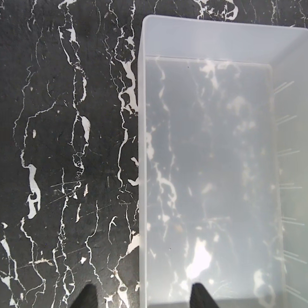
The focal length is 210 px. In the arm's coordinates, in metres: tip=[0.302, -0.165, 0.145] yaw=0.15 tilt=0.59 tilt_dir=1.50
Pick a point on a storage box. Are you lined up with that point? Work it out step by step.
Storage box: at (306, 154)
Going straight down, the gripper lands at: (127, 240)
Gap right in the image ≈ 0.185 m
Gap up in the image ≈ 0.082 m
Image right, in the arm's axes = (cos(yaw), sin(yaw)) = (cos(0.15), sin(0.15)) = (0.989, 0.149)
Image up, in the arm's axes = (-sin(yaw), cos(yaw)) = (-0.149, 0.989)
Move = gap right × image right + gap up × image up = 0.185 × (0.989, 0.149) + 0.082 × (-0.149, 0.989) = (0.171, 0.109) m
Target = tip + move = (0.302, -0.165) + (0.171, 0.109) = (0.473, -0.056) m
Distance to move = √(0.171² + 0.109²) = 0.203 m
Lined up (within 0.02 m)? 0.203 ≥ 0.02, so no
